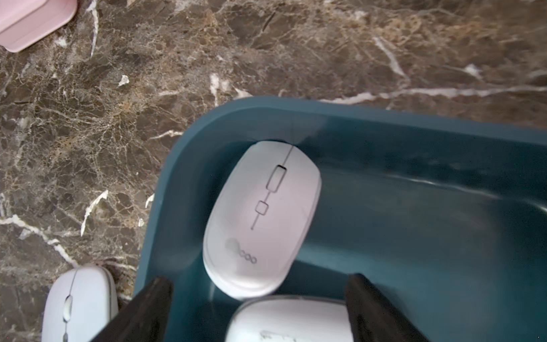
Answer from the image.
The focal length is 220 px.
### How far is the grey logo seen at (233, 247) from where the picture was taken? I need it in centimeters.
13.1cm

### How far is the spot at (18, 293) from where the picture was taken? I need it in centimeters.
18.4cm

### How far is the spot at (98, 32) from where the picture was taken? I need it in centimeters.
19.2cm

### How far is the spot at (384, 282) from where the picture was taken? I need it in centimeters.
15.2cm

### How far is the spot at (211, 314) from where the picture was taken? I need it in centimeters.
16.0cm

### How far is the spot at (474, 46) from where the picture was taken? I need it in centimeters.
15.8cm

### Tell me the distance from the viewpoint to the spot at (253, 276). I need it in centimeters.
13.0cm

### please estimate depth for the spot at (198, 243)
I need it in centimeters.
14.4cm

